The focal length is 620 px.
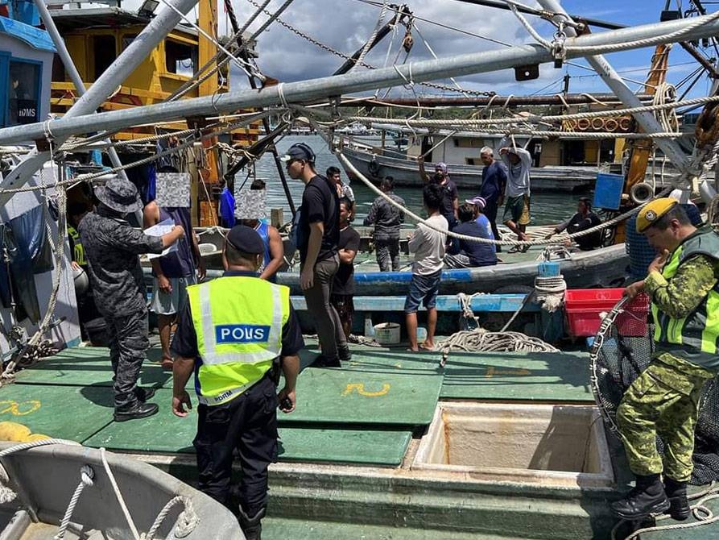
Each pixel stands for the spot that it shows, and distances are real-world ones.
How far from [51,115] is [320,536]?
5084 millimetres

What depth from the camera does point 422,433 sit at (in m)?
4.34

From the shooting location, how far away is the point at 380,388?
4993 mm

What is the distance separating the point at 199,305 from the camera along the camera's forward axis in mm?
3122

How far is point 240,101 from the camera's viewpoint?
4297 millimetres

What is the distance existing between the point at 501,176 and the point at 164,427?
706cm

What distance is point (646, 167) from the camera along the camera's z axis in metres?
9.07

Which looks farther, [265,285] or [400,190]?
[400,190]

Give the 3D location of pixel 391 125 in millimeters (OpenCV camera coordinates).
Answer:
(225, -1007, 4339)

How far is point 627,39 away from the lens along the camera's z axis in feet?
11.8

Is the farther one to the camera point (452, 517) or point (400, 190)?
point (400, 190)

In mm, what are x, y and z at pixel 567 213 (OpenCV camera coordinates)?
(8622, -2322, 25638)

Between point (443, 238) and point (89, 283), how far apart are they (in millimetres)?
4186

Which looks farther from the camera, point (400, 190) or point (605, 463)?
point (400, 190)

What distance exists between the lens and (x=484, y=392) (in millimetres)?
4843

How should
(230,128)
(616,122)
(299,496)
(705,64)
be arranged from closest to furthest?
(299,496) → (230,128) → (705,64) → (616,122)

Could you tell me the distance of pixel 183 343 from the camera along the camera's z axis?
319cm

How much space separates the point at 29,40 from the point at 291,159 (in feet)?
10.6

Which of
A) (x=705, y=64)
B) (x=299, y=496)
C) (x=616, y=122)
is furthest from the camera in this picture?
(x=616, y=122)

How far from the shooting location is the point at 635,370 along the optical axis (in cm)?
384

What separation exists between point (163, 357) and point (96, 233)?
1.68 m

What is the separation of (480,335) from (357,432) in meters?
2.51

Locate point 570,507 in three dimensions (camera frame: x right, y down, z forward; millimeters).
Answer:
(1193, 1340, 3493)
